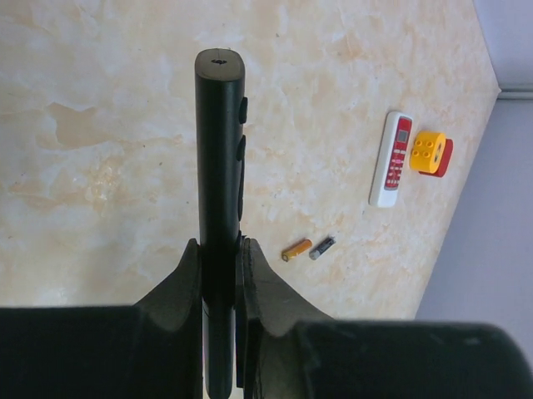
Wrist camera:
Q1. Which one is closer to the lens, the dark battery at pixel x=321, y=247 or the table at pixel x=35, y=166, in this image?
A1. table

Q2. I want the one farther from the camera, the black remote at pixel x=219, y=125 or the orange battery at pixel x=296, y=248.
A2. orange battery

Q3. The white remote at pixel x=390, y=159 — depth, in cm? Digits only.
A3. 49.2

